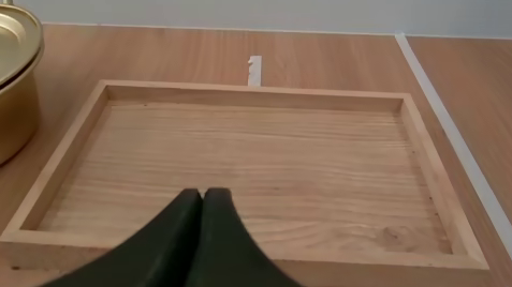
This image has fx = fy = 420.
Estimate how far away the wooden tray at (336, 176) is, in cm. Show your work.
Physical span ≈ 26.0 cm
Edge pixels: (40, 174), (456, 195)
Apparent span = √((456 - 40)² + (195 - 174)²) = 417 px
Depth = focal length × physical span / apparent span = 420 × 26.0 / 417 = 26.2 cm
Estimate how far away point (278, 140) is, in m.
0.314
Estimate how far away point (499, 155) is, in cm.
31.6
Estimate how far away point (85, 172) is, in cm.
28.3
